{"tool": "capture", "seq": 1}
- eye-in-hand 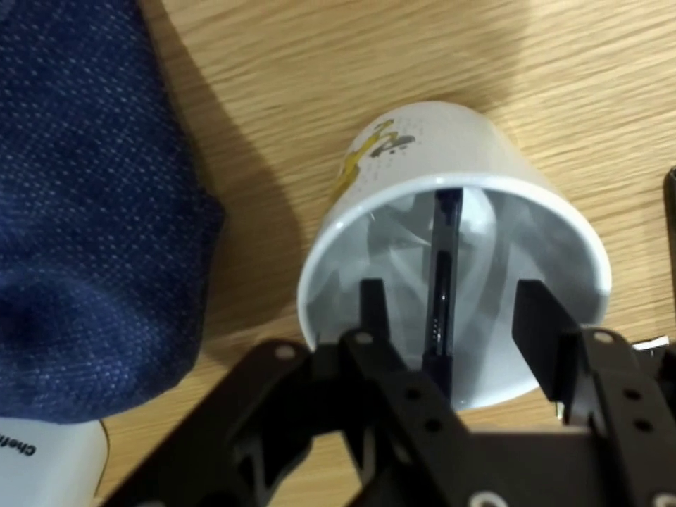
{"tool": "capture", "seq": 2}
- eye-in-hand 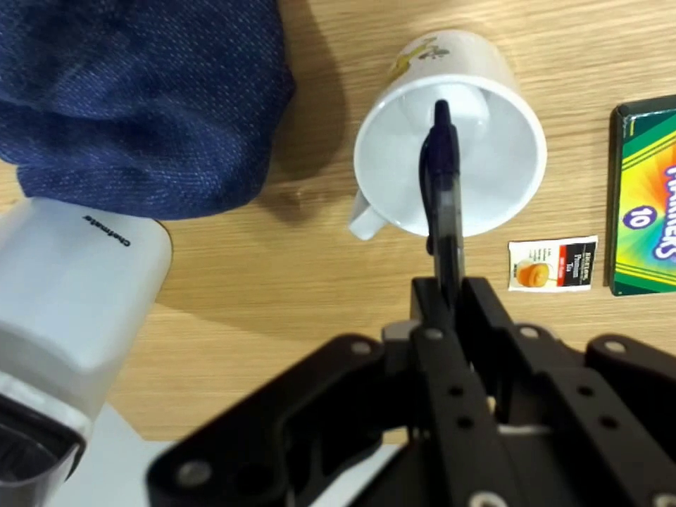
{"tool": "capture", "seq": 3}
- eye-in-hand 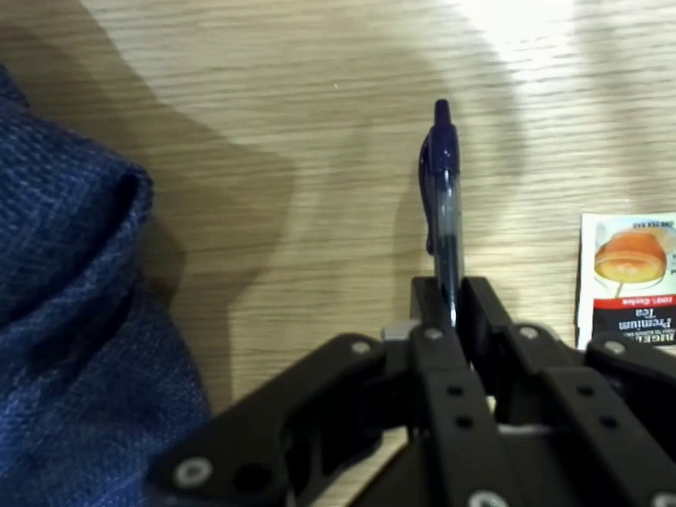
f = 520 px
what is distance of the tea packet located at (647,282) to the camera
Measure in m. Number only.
0.222

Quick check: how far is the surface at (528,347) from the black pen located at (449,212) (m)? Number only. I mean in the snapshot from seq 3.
0.057

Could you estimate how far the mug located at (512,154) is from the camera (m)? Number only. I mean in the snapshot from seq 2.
0.261

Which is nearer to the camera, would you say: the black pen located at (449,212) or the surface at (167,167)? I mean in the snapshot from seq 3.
black pen located at (449,212)

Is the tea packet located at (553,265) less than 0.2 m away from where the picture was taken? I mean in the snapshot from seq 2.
no

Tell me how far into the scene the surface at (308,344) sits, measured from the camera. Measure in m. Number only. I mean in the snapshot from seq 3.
0.242

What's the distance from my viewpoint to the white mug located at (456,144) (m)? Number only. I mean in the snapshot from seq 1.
0.153

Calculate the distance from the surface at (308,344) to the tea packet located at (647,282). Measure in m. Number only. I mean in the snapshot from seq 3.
0.154

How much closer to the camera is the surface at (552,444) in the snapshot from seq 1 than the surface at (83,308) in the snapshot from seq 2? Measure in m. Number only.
0.251

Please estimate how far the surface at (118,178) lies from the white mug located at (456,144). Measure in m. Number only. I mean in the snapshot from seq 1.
0.119

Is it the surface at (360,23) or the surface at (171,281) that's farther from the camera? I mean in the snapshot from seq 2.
surface at (171,281)

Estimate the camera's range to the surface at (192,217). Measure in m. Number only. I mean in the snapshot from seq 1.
0.196

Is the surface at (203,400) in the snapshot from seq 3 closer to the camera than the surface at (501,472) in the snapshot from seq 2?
no

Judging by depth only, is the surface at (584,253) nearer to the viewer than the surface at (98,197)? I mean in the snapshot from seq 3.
no

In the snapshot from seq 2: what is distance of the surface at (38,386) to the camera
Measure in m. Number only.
0.297

